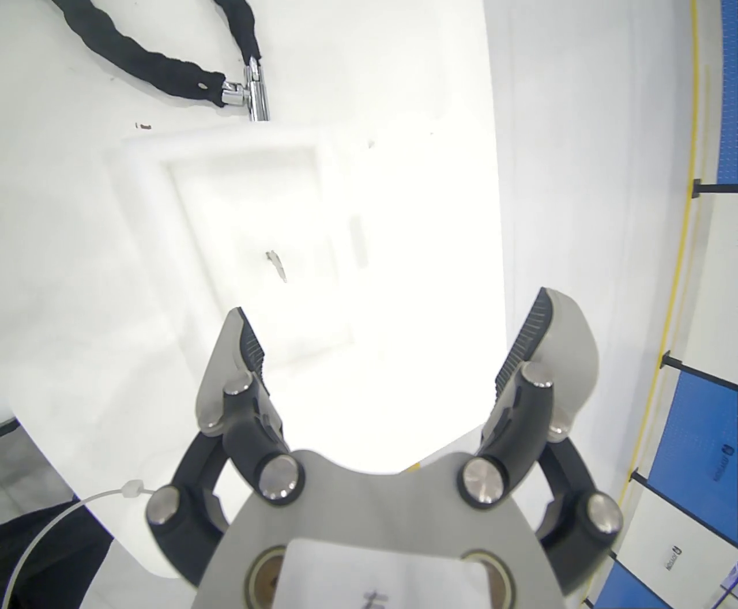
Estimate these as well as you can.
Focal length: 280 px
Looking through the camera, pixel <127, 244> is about 0.233 m away.
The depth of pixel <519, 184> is 1.203 m.
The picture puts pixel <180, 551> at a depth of 0.057 m.
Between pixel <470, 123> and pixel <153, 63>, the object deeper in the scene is pixel <470, 123>.
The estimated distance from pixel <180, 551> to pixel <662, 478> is 3.973 m.
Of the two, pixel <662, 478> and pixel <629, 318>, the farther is pixel <662, 478>.
